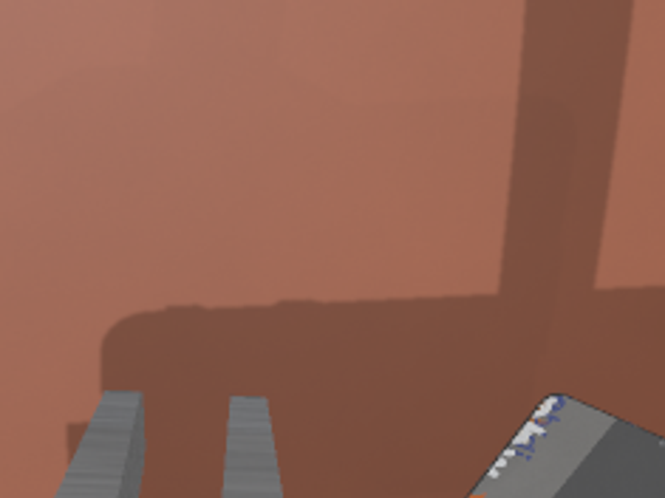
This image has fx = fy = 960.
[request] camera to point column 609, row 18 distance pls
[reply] Around 0.141m
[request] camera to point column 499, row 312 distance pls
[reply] Around 0.162m
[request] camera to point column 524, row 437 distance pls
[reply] Around 0.175m
